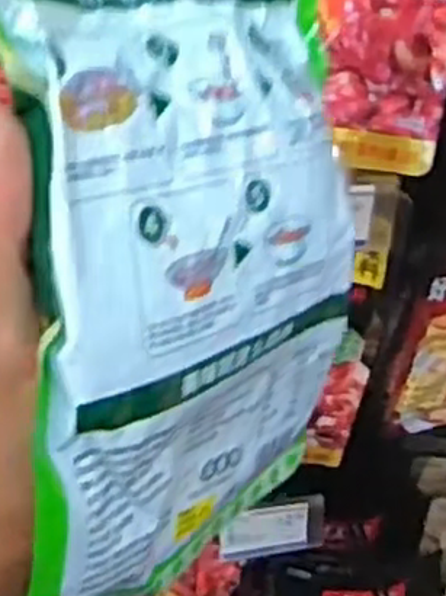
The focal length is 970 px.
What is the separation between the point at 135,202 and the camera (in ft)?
0.82

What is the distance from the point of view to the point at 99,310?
0.804 ft

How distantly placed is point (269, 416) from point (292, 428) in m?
0.02

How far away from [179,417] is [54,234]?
7.3cm

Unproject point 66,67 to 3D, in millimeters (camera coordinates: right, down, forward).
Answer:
(-37, -55, 235)

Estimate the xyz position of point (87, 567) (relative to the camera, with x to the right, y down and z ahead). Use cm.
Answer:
(-3.8, 7.5, 26.9)

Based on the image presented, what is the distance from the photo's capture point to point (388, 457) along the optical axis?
1088 mm

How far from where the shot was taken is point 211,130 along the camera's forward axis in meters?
0.27

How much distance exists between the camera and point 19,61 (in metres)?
0.23

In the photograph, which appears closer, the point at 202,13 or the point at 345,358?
the point at 202,13

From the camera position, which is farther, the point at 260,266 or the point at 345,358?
the point at 345,358

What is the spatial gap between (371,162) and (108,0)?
1.026 feet

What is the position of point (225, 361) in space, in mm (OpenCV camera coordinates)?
(1, 19, 285)

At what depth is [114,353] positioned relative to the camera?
250 millimetres

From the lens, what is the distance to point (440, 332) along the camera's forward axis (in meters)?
0.68

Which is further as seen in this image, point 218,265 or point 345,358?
point 345,358

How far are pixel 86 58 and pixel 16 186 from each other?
0.121 ft

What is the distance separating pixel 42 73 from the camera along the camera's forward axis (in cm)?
22.8

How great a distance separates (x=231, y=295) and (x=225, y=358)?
19 mm

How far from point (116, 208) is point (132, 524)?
95 mm

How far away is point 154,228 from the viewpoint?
255 millimetres
